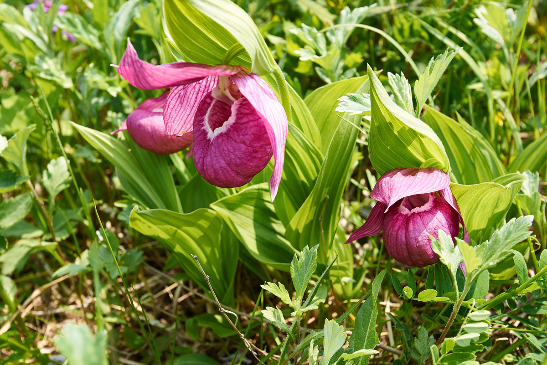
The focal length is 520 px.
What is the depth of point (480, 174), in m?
0.262
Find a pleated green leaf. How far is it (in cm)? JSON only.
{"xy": [399, 136], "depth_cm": 20.5}
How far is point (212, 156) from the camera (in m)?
0.209
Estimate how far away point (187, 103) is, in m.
0.231
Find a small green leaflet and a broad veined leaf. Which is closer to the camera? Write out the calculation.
Small green leaflet: at (431, 77), depth ≈ 20.7 cm
Broad veined leaf: at (326, 187), depth ≈ 23.4 cm
Depths: 20.7 < 23.4
Closer: small green leaflet
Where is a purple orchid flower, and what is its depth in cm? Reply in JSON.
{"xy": [217, 117], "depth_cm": 21.8}
